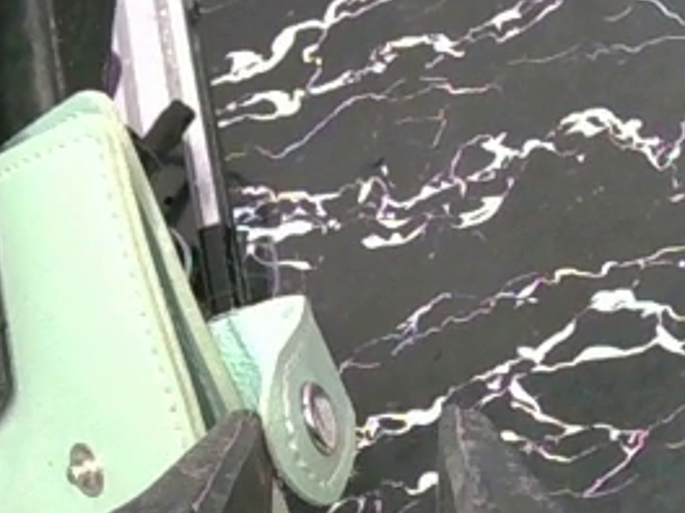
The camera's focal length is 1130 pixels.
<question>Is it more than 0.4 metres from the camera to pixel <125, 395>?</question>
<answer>no</answer>
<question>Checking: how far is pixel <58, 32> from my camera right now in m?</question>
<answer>0.190 metres</answer>
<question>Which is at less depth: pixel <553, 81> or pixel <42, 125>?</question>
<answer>pixel <42, 125></answer>
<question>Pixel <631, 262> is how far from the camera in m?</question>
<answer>0.553 metres</answer>
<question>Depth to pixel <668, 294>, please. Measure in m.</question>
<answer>0.538 metres</answer>
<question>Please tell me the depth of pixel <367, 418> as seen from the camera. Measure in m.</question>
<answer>0.564 metres</answer>
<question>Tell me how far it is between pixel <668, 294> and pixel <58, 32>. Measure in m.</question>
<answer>0.408 metres</answer>
